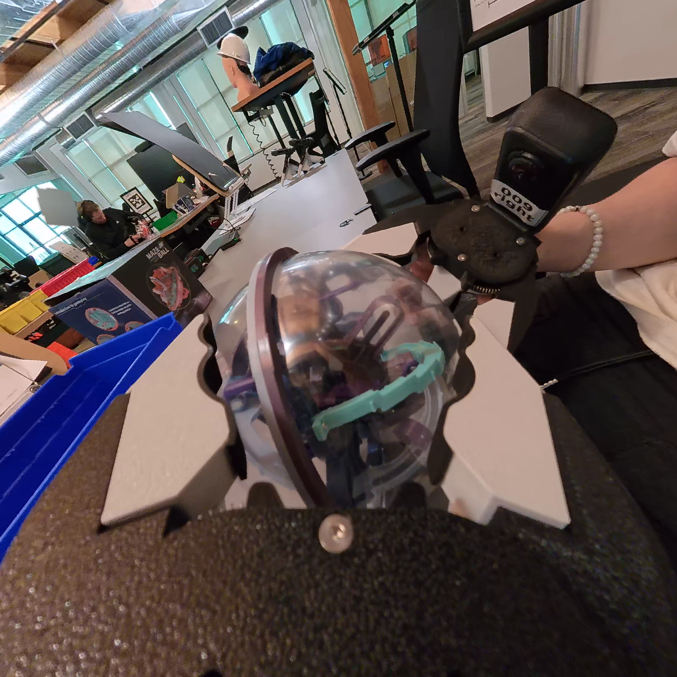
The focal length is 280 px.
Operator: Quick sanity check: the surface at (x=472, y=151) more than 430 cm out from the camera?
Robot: No.
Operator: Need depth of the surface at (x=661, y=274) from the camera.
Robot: 27.6 cm.
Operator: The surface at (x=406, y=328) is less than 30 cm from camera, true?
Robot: Yes.
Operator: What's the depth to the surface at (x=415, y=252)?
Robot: 22.9 cm.
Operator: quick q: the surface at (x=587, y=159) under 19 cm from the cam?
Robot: Yes.
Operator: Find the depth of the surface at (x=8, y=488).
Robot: 33.2 cm.
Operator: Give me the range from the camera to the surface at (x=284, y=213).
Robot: 105.1 cm.
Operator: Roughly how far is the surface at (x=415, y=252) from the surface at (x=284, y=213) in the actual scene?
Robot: 94.8 cm.
